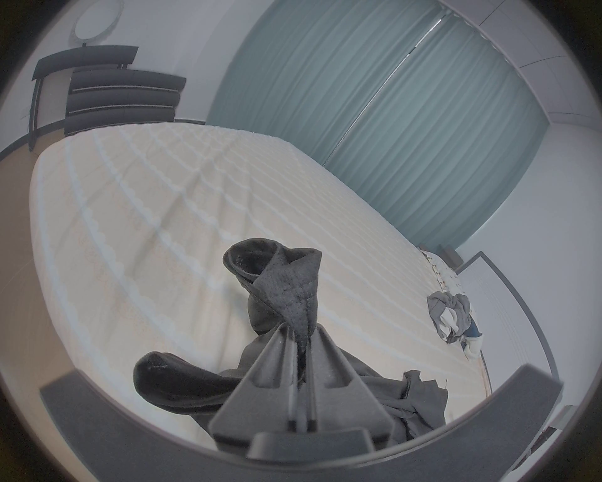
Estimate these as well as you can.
Please tell me whether the spot at pixel (x=429, y=160) or the spot at pixel (x=178, y=343) is farther from the camera.

spot at pixel (x=429, y=160)

Please tell me whether the spot at pixel (x=349, y=99) or the spot at pixel (x=356, y=350) is farther from the camera.

spot at pixel (x=349, y=99)

Please tell me whether the spot at pixel (x=359, y=159) or the spot at pixel (x=330, y=328) is farther from the camera.

spot at pixel (x=359, y=159)

